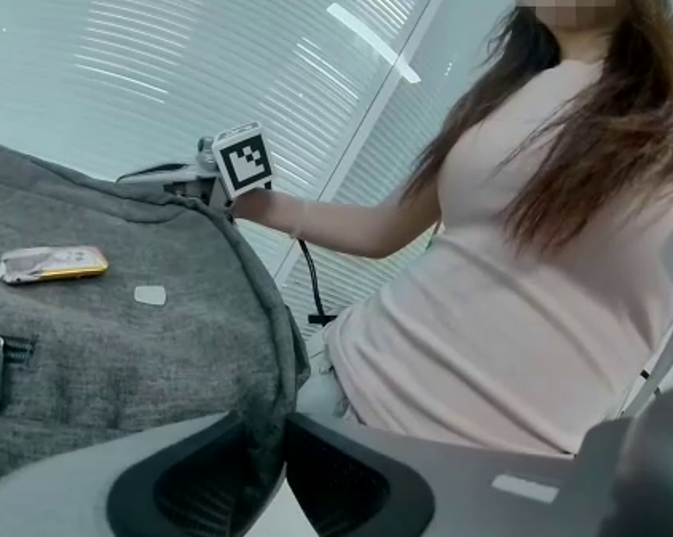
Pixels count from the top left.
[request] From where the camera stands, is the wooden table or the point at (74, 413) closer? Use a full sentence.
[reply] I don't see any wooden table in this image.
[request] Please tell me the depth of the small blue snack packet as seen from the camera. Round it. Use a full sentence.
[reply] This image doesn't seem to have a small blue snack packet in it.
[request] depth of the small orange packet
A rough figure will do. Use a full sentence.
[reply] The camera is separated from the small orange packet by 79 mm.
